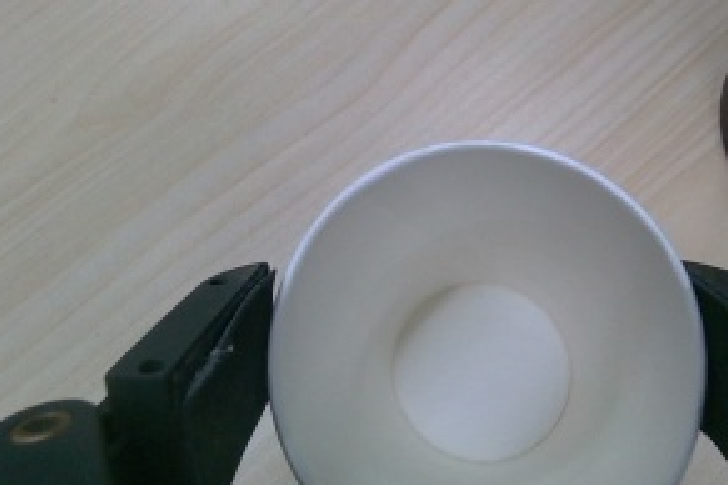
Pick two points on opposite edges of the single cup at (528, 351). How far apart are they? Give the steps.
True size ≈ 6.6 cm
Edges: (271, 351), (704, 351)
Apparent size = 704 - 271 = 433 px
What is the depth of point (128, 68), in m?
0.196
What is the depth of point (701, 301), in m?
0.084
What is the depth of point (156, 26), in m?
0.200
